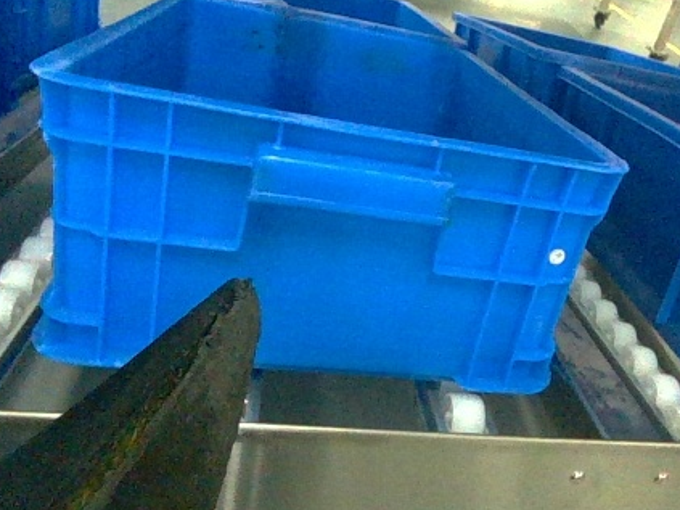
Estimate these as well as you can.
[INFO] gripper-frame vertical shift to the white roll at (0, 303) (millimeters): down by 190
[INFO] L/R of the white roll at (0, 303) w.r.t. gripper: left
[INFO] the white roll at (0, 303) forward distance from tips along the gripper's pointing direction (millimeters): 231
